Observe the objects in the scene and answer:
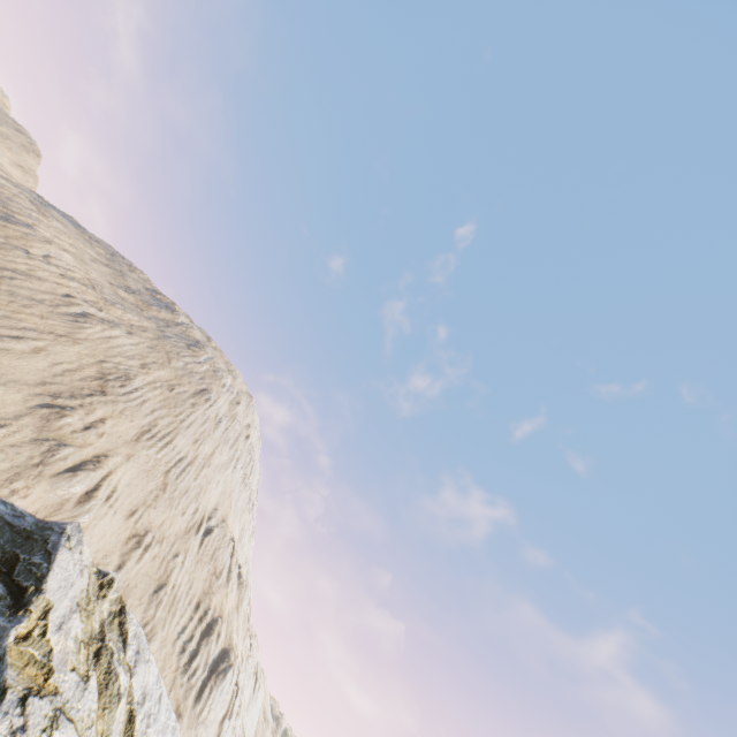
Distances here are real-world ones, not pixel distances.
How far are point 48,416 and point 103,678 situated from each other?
83.2 ft

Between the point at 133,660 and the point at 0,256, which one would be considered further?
the point at 0,256

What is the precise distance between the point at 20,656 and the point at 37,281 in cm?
4103

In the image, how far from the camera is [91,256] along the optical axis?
2351 inches

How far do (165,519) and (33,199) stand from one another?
179ft

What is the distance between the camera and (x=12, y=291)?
1369 inches

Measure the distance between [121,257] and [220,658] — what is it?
74.9m

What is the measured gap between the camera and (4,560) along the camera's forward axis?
12820 mm

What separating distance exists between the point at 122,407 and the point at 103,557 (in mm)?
16324

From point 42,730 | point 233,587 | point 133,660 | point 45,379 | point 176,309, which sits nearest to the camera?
point 42,730

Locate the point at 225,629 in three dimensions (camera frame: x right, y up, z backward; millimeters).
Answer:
(-16328, -29706, -41969)

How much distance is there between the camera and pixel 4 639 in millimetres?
10734

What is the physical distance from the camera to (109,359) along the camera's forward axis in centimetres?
4322

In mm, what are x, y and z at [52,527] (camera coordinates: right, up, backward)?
(-12224, -6168, -14250)

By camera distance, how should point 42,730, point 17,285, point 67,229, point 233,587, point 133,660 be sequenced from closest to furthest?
point 42,730, point 133,660, point 17,285, point 233,587, point 67,229

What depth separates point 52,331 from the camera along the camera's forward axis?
36.6 meters

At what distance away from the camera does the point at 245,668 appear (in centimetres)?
4653

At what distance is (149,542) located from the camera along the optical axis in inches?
1435

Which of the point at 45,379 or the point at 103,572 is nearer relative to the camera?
the point at 103,572

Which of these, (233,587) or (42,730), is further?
(233,587)

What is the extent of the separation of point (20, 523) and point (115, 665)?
6.50 m

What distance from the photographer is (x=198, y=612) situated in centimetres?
3894

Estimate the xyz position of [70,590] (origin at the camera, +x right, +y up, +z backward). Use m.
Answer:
(-10.59, -7.89, -13.11)
